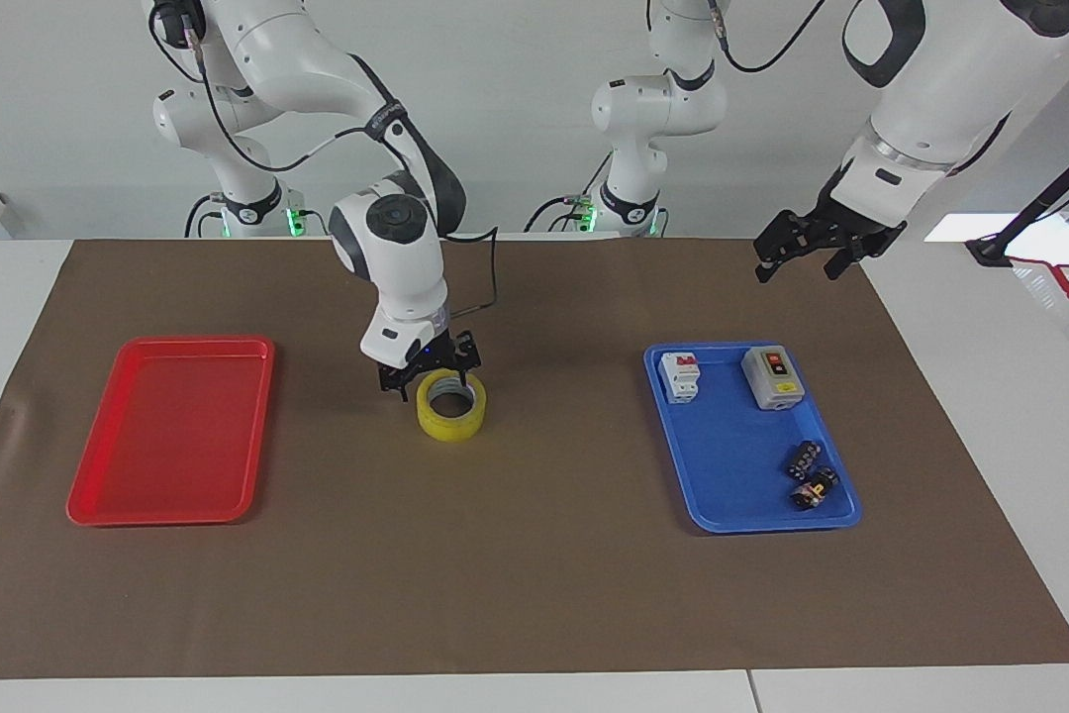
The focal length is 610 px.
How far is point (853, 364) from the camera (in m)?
1.08
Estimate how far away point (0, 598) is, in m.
0.82
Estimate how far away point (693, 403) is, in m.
1.02
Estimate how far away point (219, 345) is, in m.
1.05
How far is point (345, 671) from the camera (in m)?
0.78
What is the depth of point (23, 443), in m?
0.96
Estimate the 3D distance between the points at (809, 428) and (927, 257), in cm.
57.7
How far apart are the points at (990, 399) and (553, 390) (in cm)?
76.0
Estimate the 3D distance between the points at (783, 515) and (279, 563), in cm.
74.4
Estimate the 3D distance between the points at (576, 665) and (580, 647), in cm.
2.4
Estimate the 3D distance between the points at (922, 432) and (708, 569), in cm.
47.6
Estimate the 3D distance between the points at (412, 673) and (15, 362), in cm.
84.9
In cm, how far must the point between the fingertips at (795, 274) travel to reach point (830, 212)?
12.7
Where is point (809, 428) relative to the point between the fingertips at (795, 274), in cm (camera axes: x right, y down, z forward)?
15.8, 21.8, 23.5
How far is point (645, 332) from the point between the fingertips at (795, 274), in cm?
36.7
